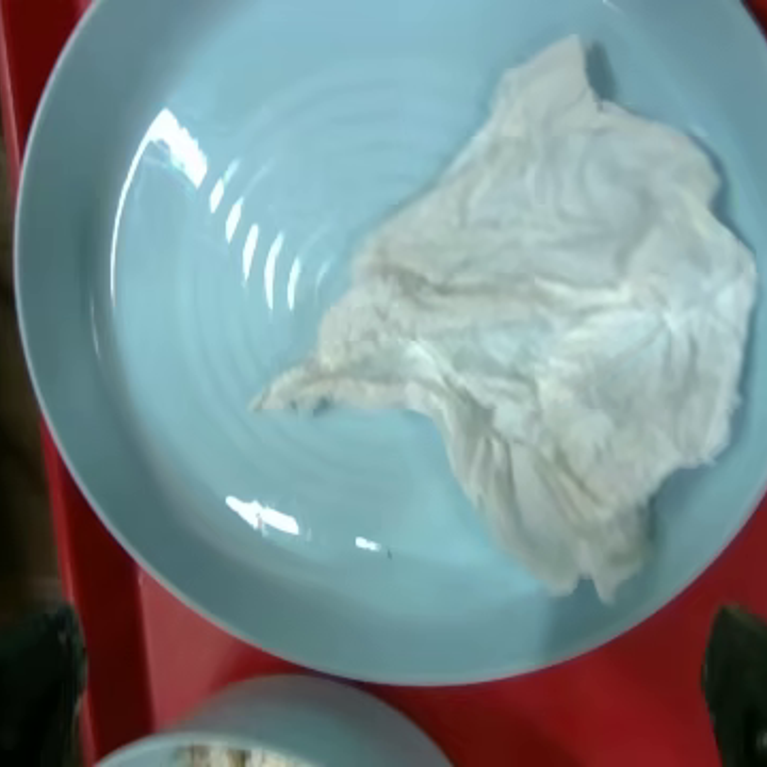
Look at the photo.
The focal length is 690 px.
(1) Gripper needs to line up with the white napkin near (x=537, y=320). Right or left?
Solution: right
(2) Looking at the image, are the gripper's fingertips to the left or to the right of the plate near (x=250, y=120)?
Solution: right
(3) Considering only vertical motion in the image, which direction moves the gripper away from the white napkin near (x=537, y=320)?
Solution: down
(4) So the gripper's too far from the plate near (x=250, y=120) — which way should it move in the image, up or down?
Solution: up
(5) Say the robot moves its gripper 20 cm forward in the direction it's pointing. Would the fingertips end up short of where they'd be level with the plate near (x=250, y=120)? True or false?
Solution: false
